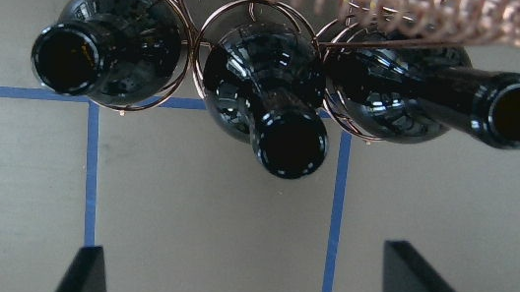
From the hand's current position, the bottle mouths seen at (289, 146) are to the right.
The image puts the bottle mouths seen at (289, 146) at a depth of 17.0 cm.
